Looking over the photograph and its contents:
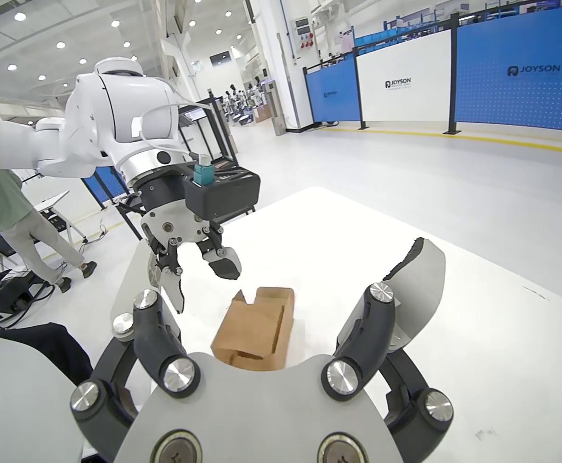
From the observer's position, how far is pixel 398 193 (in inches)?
74.83

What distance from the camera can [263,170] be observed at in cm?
325.1

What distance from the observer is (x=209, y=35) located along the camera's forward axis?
4834 mm

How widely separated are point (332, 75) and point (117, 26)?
419.4 cm

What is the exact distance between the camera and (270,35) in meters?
3.40

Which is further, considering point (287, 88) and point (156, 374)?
point (287, 88)

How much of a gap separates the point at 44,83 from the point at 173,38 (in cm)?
290.0

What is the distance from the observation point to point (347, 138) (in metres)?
3.49

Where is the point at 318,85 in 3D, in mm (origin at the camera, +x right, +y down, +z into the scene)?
(626, -2571, 3885)

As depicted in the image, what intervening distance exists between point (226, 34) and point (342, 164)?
4.87 metres

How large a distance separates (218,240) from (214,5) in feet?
21.80

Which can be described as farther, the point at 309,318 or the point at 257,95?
the point at 257,95

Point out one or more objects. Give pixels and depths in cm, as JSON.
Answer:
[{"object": "small brown cardboard carton", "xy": [257, 331], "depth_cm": 28.4}]

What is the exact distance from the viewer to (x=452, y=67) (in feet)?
7.46

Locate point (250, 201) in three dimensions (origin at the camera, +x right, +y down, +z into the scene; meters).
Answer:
(-0.034, -0.027, 0.221)

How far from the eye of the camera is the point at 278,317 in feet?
0.96

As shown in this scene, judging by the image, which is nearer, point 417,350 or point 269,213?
point 417,350

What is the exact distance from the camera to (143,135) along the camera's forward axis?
0.23m
